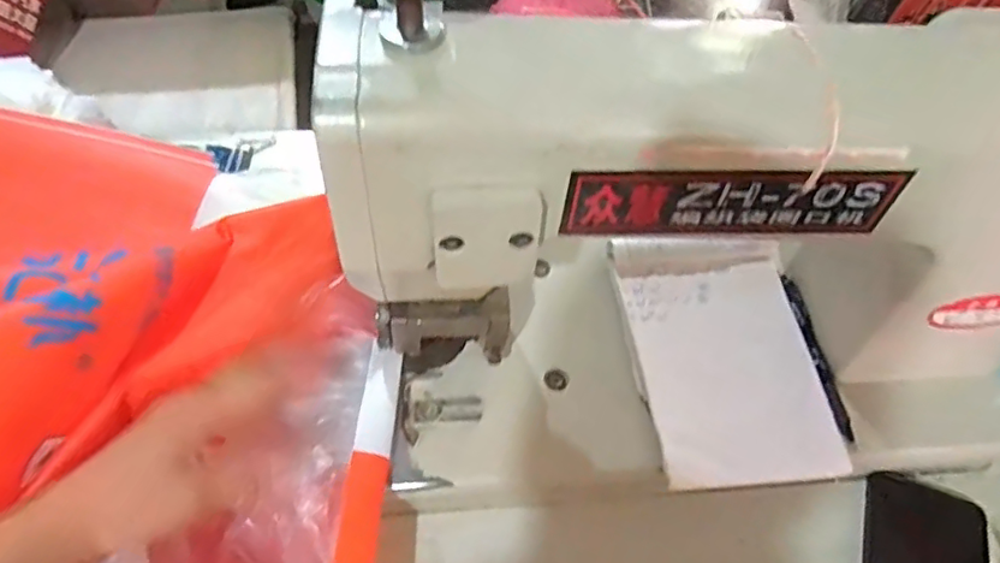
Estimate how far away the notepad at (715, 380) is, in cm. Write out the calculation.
Opposite edges: (689, 239), (765, 484)
Actual size ~ 18.7 cm
Size in pixels = sqrt((765 - 689)**2 + (484 - 239)**2) = 257 px
Focal length ~ 670 px
Distance from the camera = focal length * actual size / size in pixels = 670 * 18.7 / 257 = 48.8 cm
